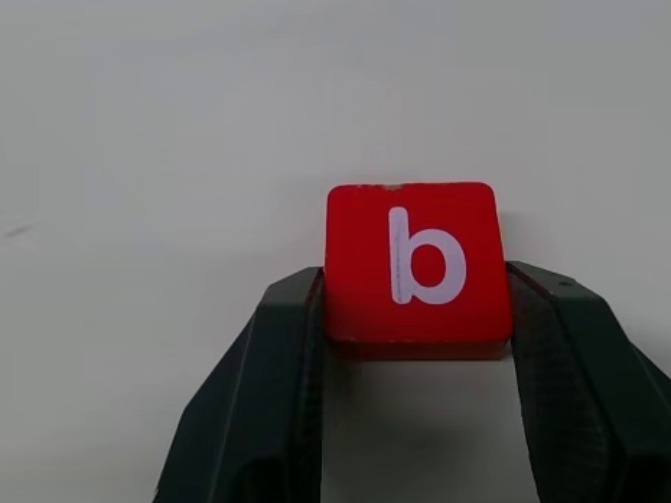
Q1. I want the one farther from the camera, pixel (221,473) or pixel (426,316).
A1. Pixel (426,316).

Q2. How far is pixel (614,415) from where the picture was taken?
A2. 2.4 inches.

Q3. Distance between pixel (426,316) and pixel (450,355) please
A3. 0.5 inches.

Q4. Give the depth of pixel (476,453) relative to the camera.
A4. 3.8 inches.

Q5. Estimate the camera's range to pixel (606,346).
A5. 2.7 inches.

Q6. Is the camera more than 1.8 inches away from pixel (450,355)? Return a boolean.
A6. True

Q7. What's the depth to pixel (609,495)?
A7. 2.4 inches.

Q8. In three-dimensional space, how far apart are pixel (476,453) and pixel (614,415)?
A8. 1.6 inches.

